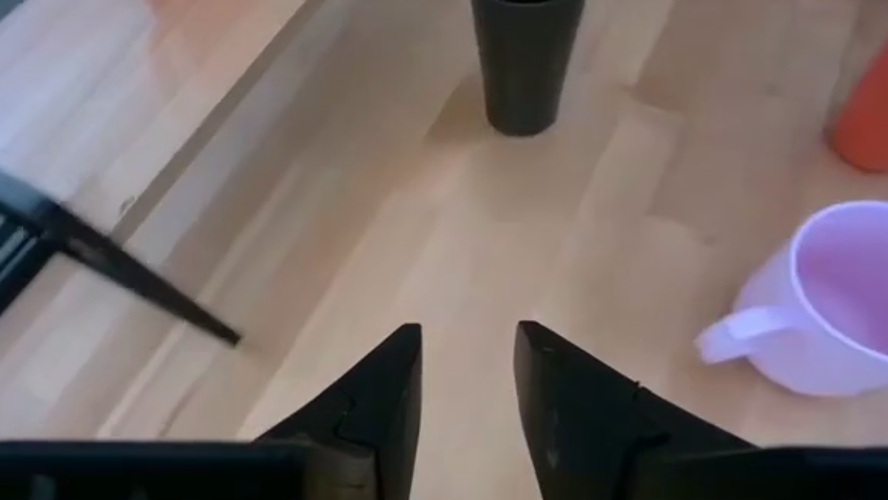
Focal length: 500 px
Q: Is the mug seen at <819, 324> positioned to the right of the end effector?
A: yes
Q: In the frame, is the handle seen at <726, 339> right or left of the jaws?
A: right
